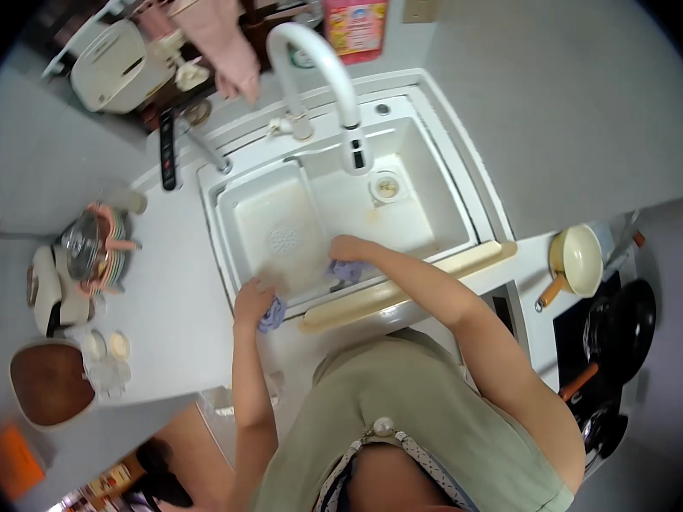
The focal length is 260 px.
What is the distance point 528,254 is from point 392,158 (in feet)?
1.756

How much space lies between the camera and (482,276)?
55.7cm

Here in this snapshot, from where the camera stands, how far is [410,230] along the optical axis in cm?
76.3

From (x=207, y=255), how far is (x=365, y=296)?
0.383 m

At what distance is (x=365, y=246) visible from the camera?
1.539 feet

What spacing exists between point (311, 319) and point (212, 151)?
44.9cm

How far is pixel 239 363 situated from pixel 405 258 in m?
0.337

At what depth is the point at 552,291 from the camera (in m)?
0.432

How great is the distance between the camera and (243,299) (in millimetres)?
483

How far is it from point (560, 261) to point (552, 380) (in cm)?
35.8

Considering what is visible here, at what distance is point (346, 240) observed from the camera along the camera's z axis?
20.21 inches

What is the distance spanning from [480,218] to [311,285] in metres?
0.461

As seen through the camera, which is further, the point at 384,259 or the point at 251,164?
the point at 251,164

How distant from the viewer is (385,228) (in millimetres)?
767

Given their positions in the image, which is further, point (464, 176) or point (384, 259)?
point (464, 176)

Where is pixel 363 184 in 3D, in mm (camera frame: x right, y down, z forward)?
(69, -222, 791)

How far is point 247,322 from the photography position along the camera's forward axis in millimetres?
427

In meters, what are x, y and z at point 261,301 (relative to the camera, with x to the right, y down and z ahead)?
(-0.157, 0.088, 0.495)

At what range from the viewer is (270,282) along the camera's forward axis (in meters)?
0.685

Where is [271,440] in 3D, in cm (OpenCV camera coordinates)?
(-11.5, 29.4, 33.4)
